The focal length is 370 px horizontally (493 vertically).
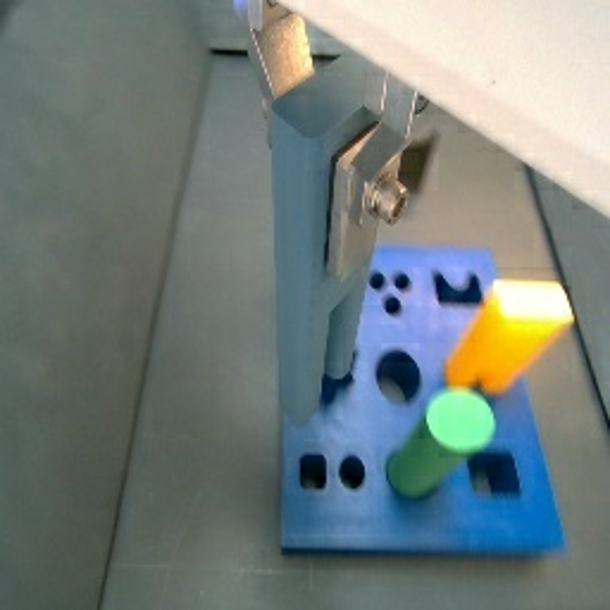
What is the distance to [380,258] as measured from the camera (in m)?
0.403

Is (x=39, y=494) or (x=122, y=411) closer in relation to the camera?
(x=39, y=494)

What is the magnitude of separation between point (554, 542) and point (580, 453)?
0.386 ft

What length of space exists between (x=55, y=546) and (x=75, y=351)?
0.122 metres

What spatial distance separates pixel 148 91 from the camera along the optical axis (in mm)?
489

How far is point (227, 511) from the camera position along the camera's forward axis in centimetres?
34.4

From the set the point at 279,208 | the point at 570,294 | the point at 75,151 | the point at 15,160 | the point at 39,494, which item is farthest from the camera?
the point at 570,294

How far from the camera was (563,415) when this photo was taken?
39.1 centimetres

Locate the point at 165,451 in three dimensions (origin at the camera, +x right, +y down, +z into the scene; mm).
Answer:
(-129, 106, 363)

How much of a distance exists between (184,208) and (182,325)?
134 millimetres

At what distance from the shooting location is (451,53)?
0.236 ft

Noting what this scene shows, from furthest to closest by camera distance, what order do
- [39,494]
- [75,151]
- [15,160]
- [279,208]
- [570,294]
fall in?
[570,294], [75,151], [15,160], [39,494], [279,208]

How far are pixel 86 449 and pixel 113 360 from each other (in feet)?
0.220

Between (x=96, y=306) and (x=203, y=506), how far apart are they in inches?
7.08

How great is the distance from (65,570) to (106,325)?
16.2cm

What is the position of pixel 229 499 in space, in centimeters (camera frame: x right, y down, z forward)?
(-6.4, 13.5, 34.8)

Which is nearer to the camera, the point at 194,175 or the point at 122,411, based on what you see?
the point at 122,411

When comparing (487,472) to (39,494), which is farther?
(487,472)

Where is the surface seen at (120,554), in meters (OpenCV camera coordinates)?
(-0.157, 0.163, 0.326)

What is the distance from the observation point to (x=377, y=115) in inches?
5.05

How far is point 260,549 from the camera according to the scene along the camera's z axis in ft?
1.088

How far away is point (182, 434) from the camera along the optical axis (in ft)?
1.215

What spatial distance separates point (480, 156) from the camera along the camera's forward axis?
0.551m
